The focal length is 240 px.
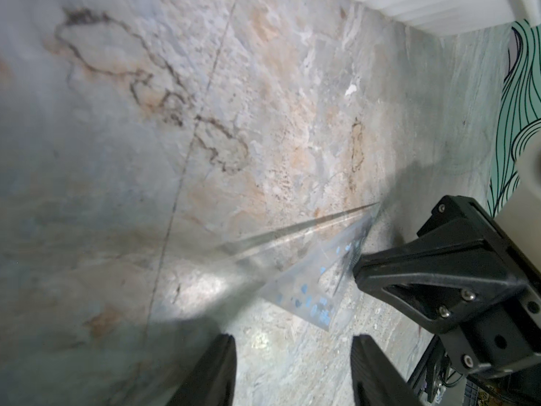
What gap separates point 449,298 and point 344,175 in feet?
0.348

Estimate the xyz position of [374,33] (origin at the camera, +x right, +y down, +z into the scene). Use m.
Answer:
(0.061, -0.092, 0.139)

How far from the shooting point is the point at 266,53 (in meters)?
0.095

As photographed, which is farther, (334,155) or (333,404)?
(333,404)

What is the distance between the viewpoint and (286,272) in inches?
4.57

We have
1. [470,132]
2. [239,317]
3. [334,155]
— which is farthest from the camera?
[470,132]

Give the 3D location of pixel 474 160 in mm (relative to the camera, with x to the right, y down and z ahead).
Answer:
(315, -61, 350)

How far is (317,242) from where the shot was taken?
0.422ft

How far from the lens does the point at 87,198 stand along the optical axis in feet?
0.219

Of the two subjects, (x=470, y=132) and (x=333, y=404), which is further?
(x=470, y=132)

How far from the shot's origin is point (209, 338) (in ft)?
0.307

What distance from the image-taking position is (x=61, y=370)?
0.221ft

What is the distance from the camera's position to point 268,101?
9.8 cm

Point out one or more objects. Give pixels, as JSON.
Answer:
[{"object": "clear triangular set square", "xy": [307, 284]}]

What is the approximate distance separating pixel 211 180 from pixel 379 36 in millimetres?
134

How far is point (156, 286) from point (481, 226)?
19.1 cm

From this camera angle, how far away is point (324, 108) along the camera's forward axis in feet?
0.392

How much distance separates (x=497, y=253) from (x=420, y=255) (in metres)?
0.044
